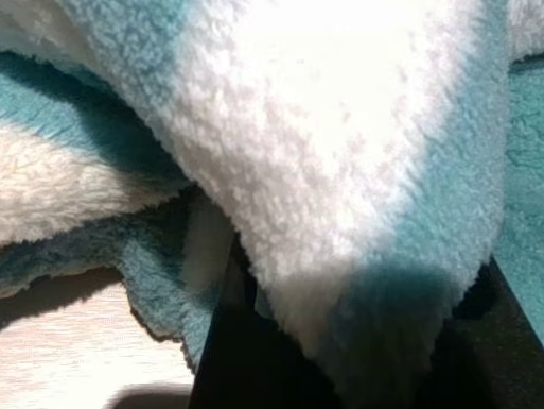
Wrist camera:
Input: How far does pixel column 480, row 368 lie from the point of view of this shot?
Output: 7.6 cm.
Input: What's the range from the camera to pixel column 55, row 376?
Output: 13.2 cm.
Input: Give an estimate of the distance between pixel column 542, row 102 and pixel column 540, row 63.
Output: 0.7 cm.
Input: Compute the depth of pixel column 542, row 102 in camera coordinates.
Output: 12.0 cm.
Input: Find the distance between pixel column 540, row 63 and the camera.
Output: 12.0 cm.
